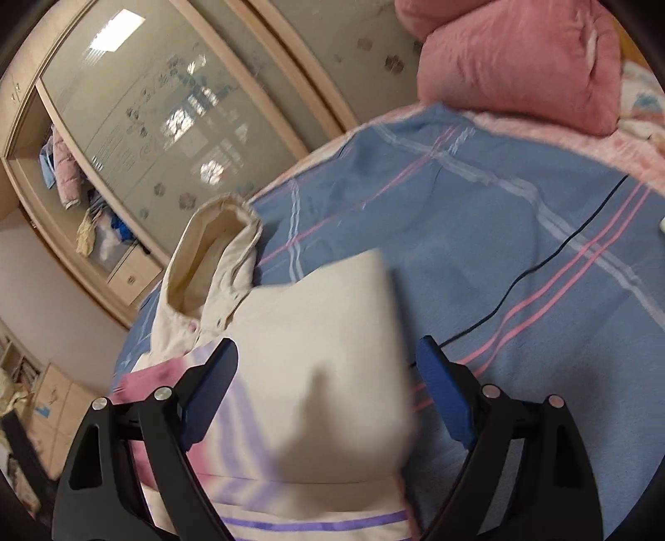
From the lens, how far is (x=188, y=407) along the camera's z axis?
65 millimetres

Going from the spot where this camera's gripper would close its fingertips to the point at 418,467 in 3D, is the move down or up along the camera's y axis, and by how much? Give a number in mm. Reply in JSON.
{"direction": "down", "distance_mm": 95}

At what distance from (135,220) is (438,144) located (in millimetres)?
1216

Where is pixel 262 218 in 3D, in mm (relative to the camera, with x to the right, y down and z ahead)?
(-180, -146, 673)

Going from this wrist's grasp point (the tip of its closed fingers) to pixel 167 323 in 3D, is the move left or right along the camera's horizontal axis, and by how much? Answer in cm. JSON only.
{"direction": "left", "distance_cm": 27.6}

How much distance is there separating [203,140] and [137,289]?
0.950 m

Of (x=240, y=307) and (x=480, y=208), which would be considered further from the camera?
(x=240, y=307)

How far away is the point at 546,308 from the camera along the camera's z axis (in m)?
0.145

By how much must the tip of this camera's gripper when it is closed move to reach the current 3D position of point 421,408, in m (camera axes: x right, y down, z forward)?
(0.067, 0.064, 0.031)

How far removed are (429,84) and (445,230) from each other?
1.935 feet

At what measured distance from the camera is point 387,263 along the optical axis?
0.982 ft

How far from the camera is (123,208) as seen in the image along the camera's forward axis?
34.10 inches

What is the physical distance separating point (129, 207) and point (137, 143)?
301mm

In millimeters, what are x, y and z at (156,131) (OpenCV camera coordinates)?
(-694, -564, 737)

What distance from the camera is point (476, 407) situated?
0.063 m

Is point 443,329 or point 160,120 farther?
point 160,120

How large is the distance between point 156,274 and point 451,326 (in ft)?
4.630

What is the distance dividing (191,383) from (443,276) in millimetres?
231

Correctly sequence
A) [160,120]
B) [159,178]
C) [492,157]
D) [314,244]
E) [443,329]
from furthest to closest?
[159,178] → [160,120] → [314,244] → [492,157] → [443,329]

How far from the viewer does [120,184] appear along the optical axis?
808mm

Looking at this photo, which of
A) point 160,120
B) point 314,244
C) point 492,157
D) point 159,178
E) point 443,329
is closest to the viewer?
point 443,329

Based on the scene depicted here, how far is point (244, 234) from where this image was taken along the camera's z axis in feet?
1.675

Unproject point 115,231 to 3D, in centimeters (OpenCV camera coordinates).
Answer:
(-111.1, -21.0, 97.5)

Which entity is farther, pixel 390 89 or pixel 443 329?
pixel 390 89

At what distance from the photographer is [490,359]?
0.153 metres

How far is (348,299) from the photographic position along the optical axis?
22.3cm

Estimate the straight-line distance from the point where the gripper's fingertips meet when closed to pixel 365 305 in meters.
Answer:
0.089
